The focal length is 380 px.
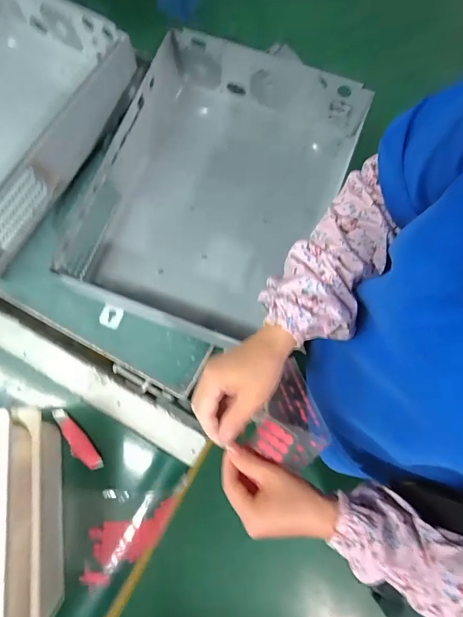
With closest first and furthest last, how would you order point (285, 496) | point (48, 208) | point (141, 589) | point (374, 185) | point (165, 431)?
point (285, 496) < point (374, 185) < point (165, 431) < point (48, 208) < point (141, 589)

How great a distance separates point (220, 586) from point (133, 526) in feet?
3.544

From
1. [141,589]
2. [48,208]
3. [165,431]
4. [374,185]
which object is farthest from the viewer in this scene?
[141,589]

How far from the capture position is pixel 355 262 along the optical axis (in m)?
0.360

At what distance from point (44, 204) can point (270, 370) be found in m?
0.494

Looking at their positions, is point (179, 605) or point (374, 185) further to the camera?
point (179, 605)

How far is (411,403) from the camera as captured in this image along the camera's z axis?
292 mm

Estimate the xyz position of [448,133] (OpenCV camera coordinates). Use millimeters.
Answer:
(170, -137, 299)

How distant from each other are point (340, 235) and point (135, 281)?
348 mm

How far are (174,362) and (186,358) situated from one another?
20mm

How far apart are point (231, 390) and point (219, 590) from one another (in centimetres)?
138.1

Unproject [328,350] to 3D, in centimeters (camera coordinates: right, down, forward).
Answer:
(11.6, 5.1, 45.6)

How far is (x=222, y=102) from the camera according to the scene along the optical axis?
0.664m

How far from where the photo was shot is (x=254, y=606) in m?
1.391

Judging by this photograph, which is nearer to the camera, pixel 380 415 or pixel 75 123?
pixel 380 415

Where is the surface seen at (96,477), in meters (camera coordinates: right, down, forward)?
(-0.196, 0.246, 0.555)

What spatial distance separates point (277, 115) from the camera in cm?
65.5

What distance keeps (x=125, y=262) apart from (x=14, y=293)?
0.606 ft

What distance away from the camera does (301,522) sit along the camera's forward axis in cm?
31.9

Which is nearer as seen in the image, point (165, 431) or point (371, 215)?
point (371, 215)

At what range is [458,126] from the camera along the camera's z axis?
288mm

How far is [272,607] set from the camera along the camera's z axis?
1406 mm

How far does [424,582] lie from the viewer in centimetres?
30.0
